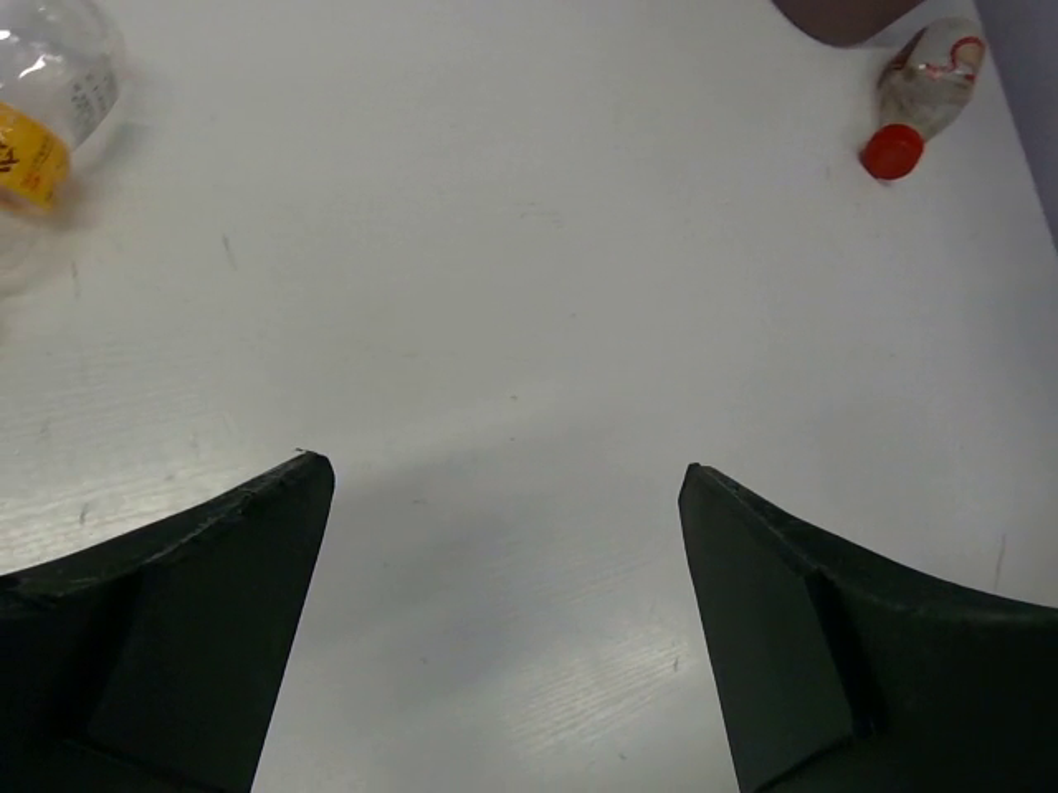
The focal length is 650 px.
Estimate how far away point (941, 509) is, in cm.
48.8
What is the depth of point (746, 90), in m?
0.480
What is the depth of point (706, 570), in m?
0.128
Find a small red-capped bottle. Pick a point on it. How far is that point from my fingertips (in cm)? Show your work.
Where the fingertips would meet: pixel (502, 475), depth ≈ 14.9 cm
Small red-capped bottle: pixel (928, 83), depth ≈ 51.4 cm
Ahead = object depth - fingertip depth = 51.4 - 14.9 = 36.5 cm
Right of the fingertips ≈ 32.6 cm
Down from the fingertips ≈ -27.2 cm
Total distance = √(ahead² + right² + down²) = √(36.5² + 32.6² + (-27.2)²) = 56.0 cm
